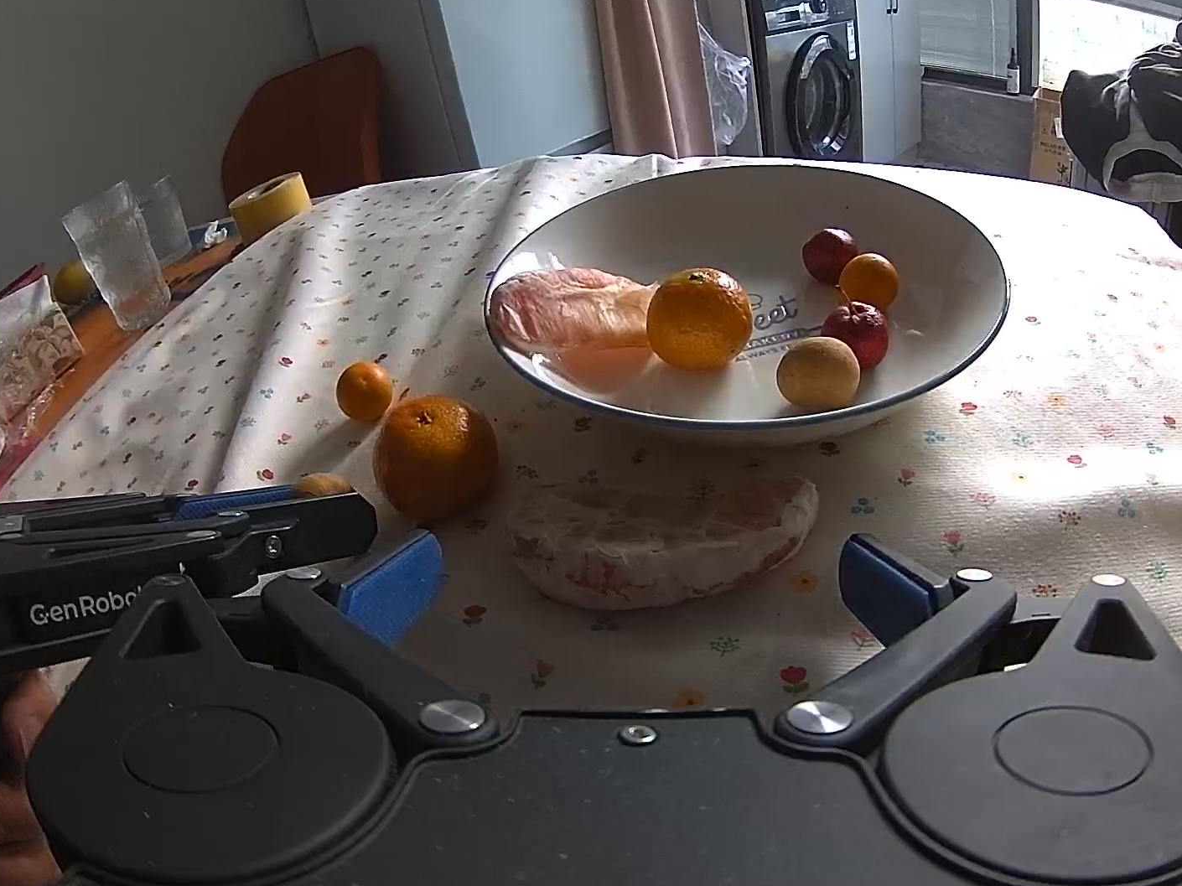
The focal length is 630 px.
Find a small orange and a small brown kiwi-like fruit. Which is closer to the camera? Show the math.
Small orange: pixel (700, 319), depth: about 21.9 cm
Small brown kiwi-like fruit: pixel (816, 372), depth: about 19.5 cm
Depths: 19.5 < 21.9
Closer: small brown kiwi-like fruit
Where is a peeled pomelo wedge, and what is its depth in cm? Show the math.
Pixel: (593, 546)
Endpoints: (513, 550), (803, 540)
Apparent span = sqrt((803 - 513)^2 + (550 - 540)^2) = 290 px
Physical span: about 7.8 cm
Depth = focal length * physical span / apparent span = 630 * 7.8 / 290 = 16.9 cm
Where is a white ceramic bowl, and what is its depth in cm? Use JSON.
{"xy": [742, 220], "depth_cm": 30.4}
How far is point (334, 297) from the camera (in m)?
0.355
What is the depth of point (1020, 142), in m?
2.029
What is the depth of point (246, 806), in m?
0.037
